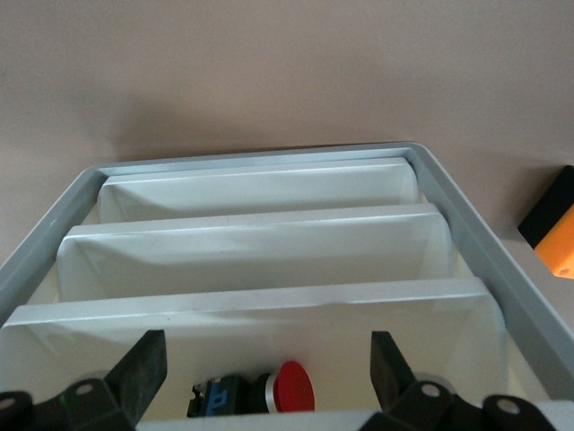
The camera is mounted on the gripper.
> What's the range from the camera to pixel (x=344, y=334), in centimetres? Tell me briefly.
19.5 centimetres or so.
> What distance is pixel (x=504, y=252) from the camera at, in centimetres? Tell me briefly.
Looks like 18.7 centimetres.
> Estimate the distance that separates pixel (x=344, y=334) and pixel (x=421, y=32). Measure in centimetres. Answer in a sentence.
The distance is about 21.1 centimetres.
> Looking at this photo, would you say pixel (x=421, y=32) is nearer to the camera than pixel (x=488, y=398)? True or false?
False
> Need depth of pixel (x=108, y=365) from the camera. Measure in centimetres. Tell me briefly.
About 20.7 centimetres from the camera.
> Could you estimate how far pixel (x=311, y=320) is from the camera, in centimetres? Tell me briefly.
Looks like 18.7 centimetres.
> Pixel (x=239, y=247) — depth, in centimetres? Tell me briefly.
24.3 centimetres, roughly.
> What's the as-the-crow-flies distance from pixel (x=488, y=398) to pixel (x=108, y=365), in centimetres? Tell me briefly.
Roughly 20.1 centimetres.
